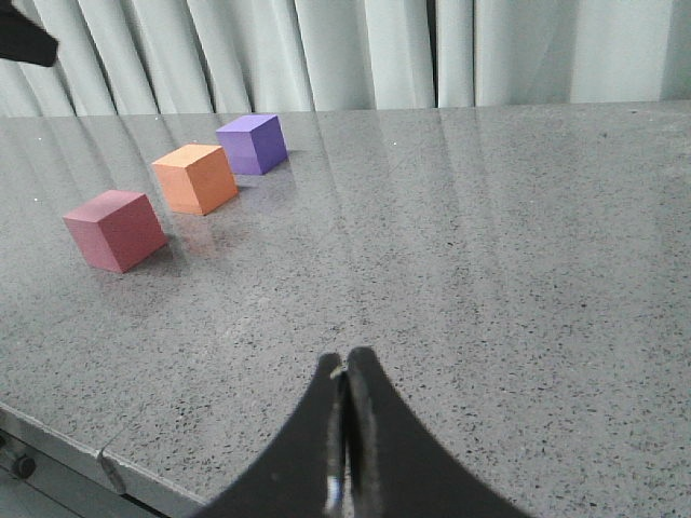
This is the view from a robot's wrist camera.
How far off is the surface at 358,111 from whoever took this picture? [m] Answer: ~0.816m
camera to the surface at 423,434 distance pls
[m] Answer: ~0.080m
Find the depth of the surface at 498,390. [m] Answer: ~0.295m
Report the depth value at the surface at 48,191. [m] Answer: ~0.788m
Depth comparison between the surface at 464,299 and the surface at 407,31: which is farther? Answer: the surface at 407,31
